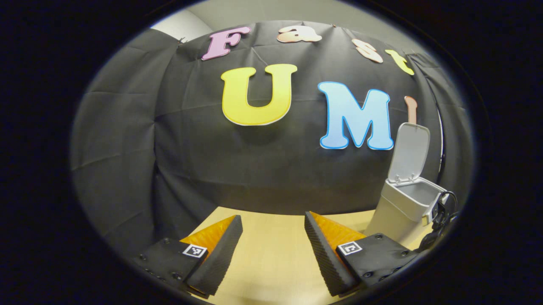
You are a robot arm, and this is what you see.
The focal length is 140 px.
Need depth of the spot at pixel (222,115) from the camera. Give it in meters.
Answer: 0.552
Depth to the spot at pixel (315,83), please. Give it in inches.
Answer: 18.8
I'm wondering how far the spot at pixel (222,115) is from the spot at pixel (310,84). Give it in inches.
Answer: 16.2
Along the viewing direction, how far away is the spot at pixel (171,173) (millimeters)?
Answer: 661
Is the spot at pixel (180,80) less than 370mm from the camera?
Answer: no
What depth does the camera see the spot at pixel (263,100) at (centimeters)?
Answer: 52.6
